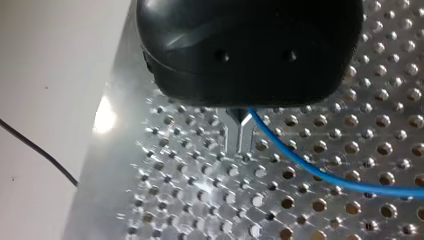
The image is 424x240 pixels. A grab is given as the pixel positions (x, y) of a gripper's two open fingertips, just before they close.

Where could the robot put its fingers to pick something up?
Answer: [[310, 192], [328, 155]]

